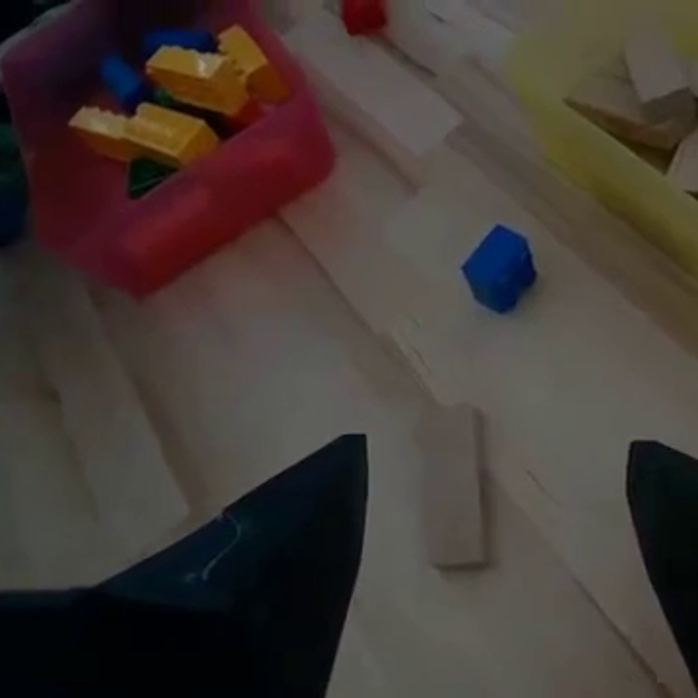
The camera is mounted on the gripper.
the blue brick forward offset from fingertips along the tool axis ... 22 centimeters.
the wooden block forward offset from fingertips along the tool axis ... 16 centimeters.
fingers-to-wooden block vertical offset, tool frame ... Down: 10 centimeters.
